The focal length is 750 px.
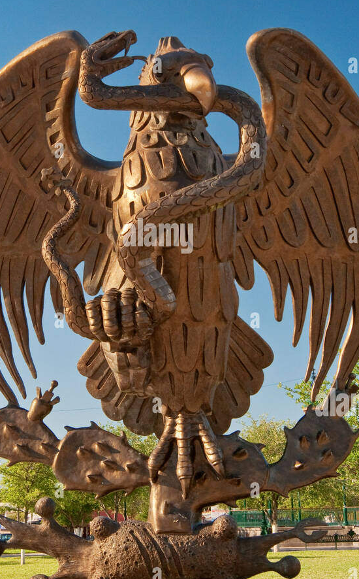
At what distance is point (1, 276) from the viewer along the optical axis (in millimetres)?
5934

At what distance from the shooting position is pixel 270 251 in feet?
19.5

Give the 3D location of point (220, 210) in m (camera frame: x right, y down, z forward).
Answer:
(0.28, -0.53, 5.08)

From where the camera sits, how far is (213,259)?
5110 mm

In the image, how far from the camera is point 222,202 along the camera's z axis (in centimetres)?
470

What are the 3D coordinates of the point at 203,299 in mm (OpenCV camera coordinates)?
(161, 67, 5085)

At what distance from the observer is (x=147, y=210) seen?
15.3ft

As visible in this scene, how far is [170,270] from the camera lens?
5030 millimetres

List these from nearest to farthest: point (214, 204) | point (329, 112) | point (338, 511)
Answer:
point (214, 204), point (329, 112), point (338, 511)

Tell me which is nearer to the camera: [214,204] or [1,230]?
[214,204]

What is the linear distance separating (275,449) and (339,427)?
927 inches

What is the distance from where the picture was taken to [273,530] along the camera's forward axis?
74.2 feet

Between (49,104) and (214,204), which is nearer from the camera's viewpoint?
(214,204)

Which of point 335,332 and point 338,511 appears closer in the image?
point 335,332

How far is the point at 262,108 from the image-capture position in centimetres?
560

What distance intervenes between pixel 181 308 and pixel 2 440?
1.68m

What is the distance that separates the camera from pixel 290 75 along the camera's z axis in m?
5.50

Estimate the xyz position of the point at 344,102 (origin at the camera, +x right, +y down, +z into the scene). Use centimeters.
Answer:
(123, -139, 557)

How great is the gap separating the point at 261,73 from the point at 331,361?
2.39 meters

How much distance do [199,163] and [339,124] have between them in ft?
4.14

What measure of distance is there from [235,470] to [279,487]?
0.35 metres

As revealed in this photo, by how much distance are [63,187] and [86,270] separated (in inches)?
29.1

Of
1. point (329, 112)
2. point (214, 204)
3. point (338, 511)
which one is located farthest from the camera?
point (338, 511)
